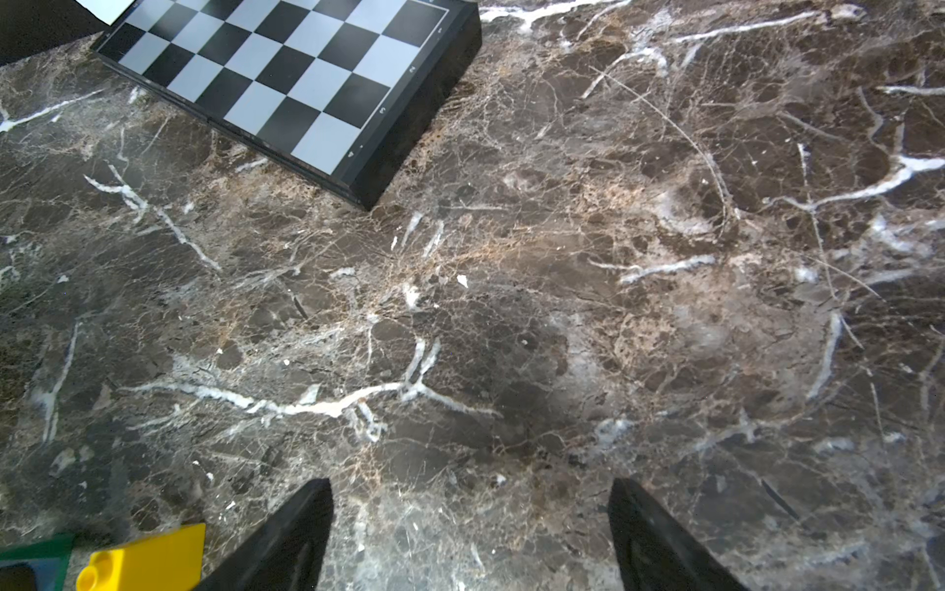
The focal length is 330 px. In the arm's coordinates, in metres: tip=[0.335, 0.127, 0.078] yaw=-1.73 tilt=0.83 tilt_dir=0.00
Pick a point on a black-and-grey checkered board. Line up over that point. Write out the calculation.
Black-and-grey checkered board: pixel (293, 68)
Spot straight below the gripper: (495, 470)
Offset right in the image: about -0.123 m
Offset up in the image: about 0.225 m
Image right, in the arm's axes = (cos(yaw), sin(yaw)) = (cos(-1.73), sin(-1.73)) = (-0.159, -0.987)
Image up, in the arm's axes = (-sin(yaw), cos(yaw)) = (0.987, -0.159)
Move = offset right * image right + offset up * image up = -0.123 * (-0.159, -0.987) + 0.225 * (0.987, -0.159) = (0.242, 0.086) m
New position = tip + move = (0.335, 0.127) + (0.242, 0.086) = (0.577, 0.213) m
Length of the move = sqrt(0.242^2 + 0.086^2) = 0.257 m
Already lined up (within 0.02 m)? 0.257 >= 0.02, so no
